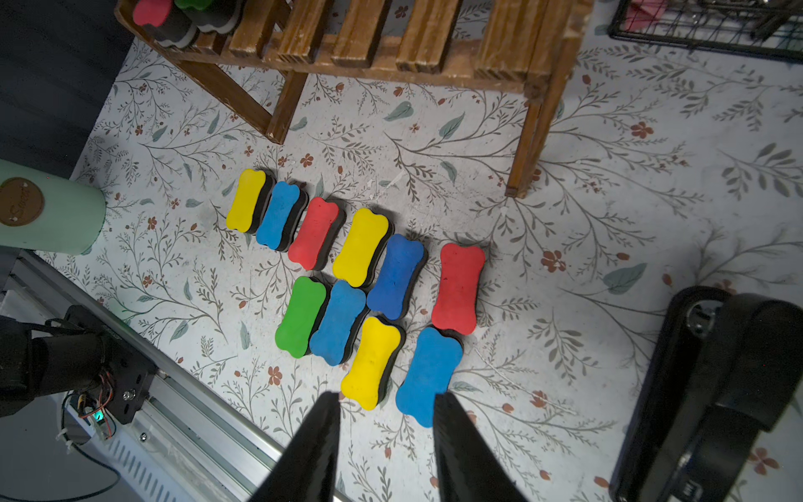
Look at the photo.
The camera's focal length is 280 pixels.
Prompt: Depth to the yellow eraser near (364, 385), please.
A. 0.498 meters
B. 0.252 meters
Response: B.

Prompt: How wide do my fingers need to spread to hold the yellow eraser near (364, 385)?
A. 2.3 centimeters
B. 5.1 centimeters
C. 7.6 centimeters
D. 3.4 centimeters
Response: D.

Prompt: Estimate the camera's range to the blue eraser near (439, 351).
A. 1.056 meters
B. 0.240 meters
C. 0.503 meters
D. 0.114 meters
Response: B.

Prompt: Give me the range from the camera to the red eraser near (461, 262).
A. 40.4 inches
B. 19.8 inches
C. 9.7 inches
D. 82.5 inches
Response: C.

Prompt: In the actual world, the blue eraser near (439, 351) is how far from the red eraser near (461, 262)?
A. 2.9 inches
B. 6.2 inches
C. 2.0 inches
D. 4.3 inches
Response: A.

